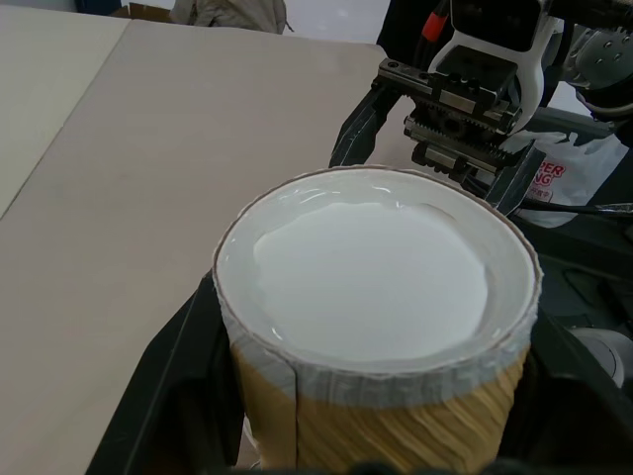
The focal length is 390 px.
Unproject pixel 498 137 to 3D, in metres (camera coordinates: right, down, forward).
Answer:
(0.091, -0.052, 0.195)

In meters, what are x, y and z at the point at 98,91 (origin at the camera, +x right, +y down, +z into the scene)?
(-0.225, -0.152, 0.396)

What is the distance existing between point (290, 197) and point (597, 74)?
29.7 cm

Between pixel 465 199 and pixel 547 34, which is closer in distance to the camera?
pixel 465 199

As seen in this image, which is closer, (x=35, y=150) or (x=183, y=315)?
(x=183, y=315)

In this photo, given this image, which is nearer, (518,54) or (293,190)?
(293,190)

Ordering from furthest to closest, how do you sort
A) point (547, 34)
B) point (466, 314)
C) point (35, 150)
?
point (35, 150) > point (547, 34) > point (466, 314)

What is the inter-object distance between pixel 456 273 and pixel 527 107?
0.17 m

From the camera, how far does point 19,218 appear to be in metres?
0.27

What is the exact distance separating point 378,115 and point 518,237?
0.15 m

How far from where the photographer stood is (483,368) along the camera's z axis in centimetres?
5.5

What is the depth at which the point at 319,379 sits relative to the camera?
0.177ft

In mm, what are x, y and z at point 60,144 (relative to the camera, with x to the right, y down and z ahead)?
(-219, -81, 328)

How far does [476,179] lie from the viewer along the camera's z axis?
0.21 metres

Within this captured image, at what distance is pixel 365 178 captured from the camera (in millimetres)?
79

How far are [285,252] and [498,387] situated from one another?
4.0 centimetres

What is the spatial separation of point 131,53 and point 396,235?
51.5 centimetres

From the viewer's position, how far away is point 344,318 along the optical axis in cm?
6.1

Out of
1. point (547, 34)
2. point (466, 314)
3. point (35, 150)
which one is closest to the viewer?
point (466, 314)

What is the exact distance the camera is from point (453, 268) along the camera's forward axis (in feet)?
0.22

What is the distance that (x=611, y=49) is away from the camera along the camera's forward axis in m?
0.25

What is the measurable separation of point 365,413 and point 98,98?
43.5 centimetres

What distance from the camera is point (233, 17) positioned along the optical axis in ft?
3.11
